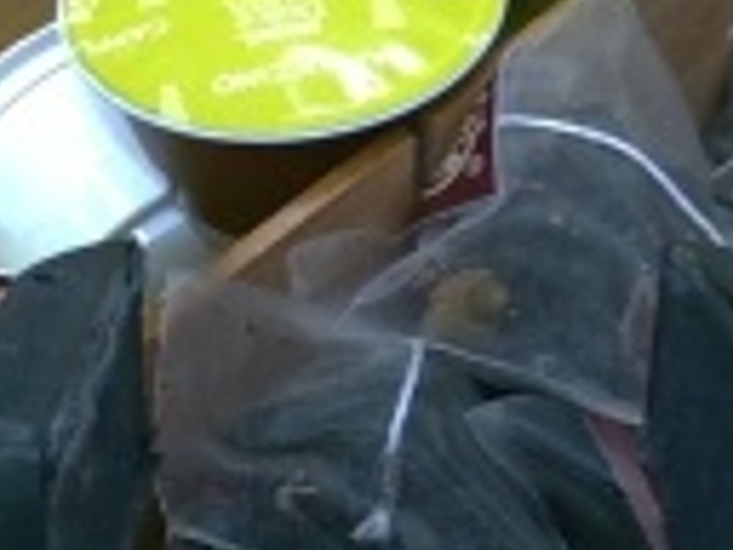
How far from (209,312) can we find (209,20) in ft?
0.120

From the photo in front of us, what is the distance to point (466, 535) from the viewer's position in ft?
0.383

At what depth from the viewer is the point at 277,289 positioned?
5.25 inches

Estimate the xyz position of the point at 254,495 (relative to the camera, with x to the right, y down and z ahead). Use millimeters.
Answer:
(-11, 21, 117)

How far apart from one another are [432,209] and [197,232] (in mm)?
34

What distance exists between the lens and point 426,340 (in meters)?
0.129

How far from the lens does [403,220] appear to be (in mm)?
142

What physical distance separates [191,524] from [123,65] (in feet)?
0.177

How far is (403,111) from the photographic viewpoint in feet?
0.440

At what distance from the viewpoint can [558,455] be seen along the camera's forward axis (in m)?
0.119

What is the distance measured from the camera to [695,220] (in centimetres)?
13.3

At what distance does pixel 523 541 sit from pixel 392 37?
0.187 ft

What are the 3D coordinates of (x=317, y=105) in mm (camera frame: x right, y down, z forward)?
(-5, -18, 133)

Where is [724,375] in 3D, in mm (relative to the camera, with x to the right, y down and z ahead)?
(24, 7, 87)

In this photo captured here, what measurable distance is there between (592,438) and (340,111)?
4.3 centimetres

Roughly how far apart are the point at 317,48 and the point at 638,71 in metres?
0.036

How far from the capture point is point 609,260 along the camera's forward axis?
131mm

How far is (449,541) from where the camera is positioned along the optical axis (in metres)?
0.116
